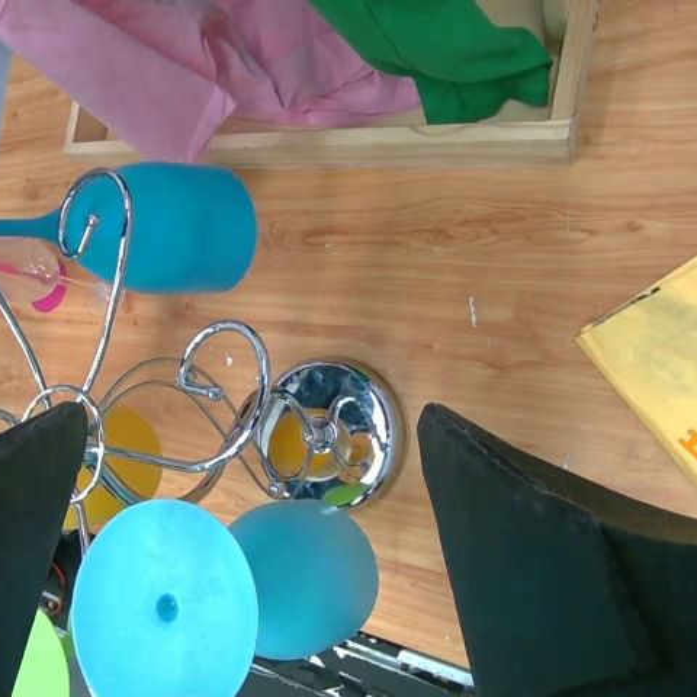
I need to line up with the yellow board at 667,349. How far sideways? 11.4in right.
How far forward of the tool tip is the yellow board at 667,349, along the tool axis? 7.0in.
